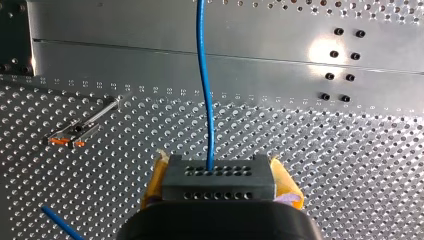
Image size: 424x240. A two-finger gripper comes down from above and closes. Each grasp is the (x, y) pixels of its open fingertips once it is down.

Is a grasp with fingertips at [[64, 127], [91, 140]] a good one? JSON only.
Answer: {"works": false, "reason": "finger_hits_object"}

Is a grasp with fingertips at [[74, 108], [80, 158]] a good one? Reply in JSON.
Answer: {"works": true}

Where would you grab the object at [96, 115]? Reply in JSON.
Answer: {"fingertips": [[51, 116], [95, 149]]}

